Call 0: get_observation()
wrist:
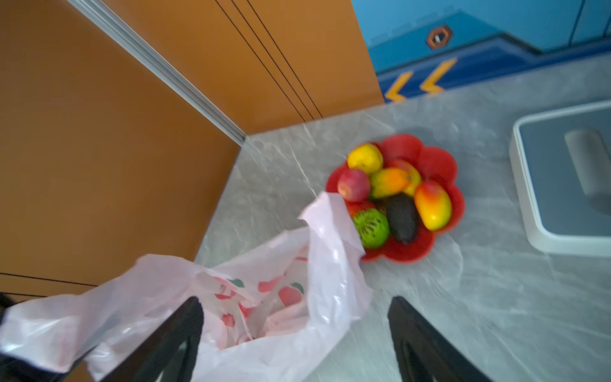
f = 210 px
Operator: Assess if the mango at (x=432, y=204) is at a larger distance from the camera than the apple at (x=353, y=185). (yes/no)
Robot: no
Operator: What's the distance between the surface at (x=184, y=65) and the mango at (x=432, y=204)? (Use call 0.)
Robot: 79.1 centimeters
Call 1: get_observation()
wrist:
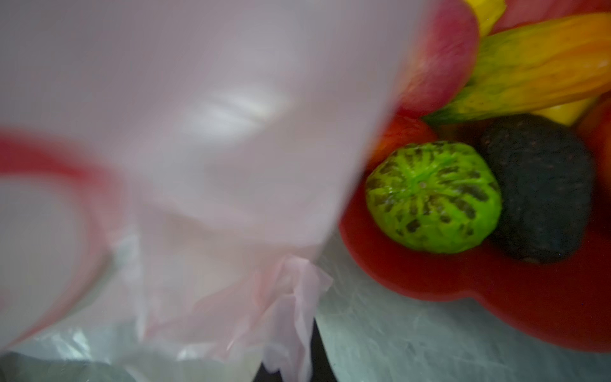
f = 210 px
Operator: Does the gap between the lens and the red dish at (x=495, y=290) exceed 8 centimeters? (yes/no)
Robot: yes
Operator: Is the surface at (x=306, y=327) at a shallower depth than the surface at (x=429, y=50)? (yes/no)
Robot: yes
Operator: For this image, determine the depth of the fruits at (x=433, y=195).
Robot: 11.5 centimeters
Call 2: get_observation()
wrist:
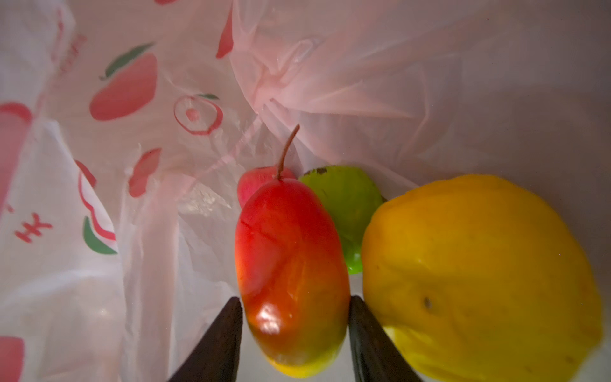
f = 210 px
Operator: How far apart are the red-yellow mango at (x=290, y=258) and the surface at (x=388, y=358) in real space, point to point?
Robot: 4.0 centimeters
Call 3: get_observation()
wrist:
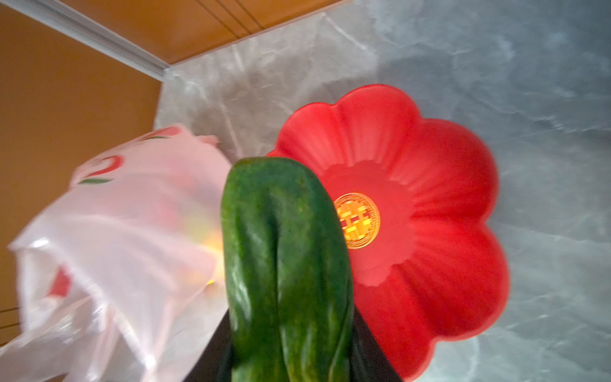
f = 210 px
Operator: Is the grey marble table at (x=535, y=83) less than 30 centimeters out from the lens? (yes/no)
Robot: yes
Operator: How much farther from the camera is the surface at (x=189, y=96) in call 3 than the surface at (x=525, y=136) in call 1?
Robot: 40.1 centimeters
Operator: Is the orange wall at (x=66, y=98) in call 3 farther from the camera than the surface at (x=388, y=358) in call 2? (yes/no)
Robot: yes
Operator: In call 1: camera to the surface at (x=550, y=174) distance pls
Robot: 11.7 centimeters
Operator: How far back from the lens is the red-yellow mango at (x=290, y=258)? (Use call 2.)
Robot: 7.7 centimeters
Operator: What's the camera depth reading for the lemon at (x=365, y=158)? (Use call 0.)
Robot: 43.0 centimeters
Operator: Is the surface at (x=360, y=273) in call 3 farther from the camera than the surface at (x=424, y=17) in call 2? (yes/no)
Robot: yes
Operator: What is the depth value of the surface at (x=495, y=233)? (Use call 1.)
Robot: 13.0 centimeters
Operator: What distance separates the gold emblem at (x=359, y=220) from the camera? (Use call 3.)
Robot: 24.8 centimeters
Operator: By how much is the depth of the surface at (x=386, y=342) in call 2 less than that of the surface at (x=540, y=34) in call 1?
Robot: 4.6 centimeters
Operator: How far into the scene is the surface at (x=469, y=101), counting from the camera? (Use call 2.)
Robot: 10.9 centimeters
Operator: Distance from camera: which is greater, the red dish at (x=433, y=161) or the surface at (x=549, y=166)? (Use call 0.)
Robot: the red dish at (x=433, y=161)
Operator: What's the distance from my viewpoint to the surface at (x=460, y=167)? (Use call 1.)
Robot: 11.4 centimeters
